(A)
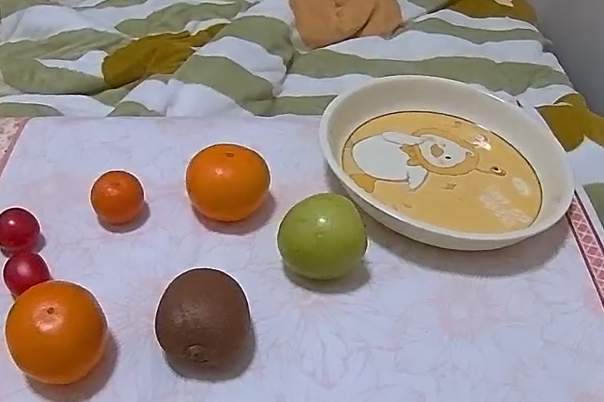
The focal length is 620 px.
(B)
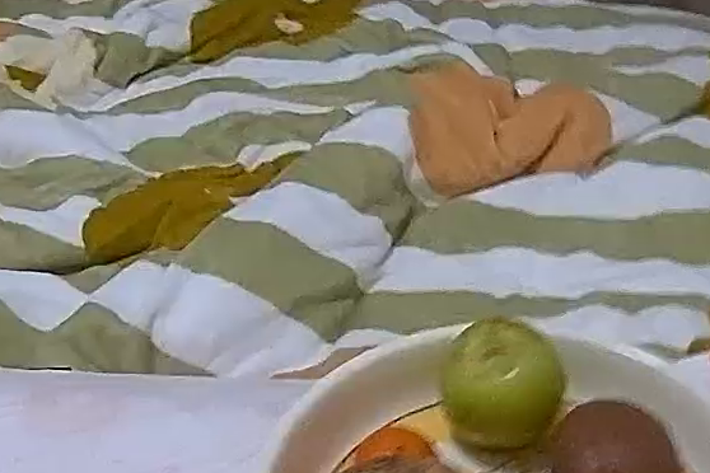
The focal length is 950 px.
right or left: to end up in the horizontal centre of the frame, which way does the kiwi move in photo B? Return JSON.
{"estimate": "left"}

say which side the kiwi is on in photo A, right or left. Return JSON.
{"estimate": "left"}

